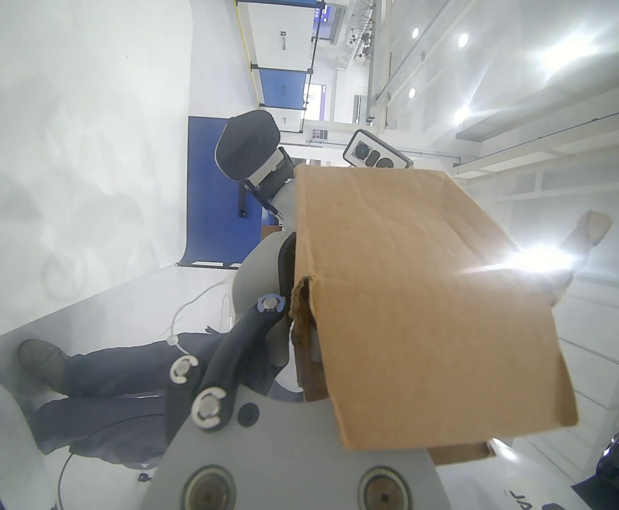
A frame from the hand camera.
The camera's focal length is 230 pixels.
**Estimate, in the real 3D scene, the distance from pixel x=445, y=11 to the carton seen at x=426, y=313.**
598 cm

**How far back from the lens is pixel x=448, y=111?**
477 cm

**What's the range from the camera to the carton seen at x=426, y=313?**
6 cm

**What's the camera depth reading for pixel x=94, y=132?**
28 cm

